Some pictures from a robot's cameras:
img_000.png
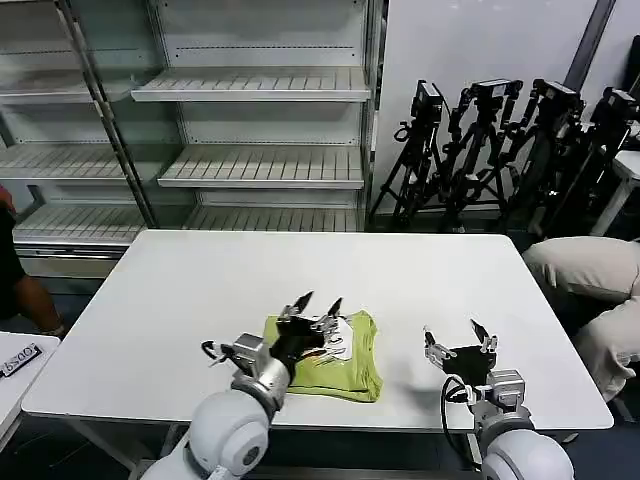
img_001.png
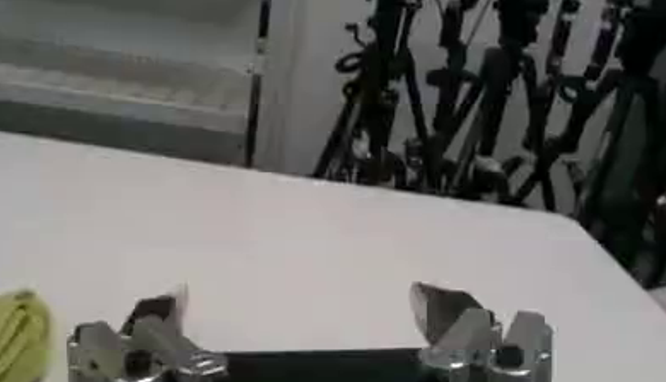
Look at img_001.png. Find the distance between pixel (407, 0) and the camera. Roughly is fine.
1.0 meters.

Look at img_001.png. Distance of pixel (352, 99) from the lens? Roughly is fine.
1.3 meters.

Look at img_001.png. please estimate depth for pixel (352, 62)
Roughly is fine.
1.3 meters.

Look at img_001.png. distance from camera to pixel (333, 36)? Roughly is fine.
1.5 meters.

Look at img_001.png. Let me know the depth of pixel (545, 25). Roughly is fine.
1.4 meters.

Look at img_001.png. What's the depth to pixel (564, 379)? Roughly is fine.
0.4 meters.

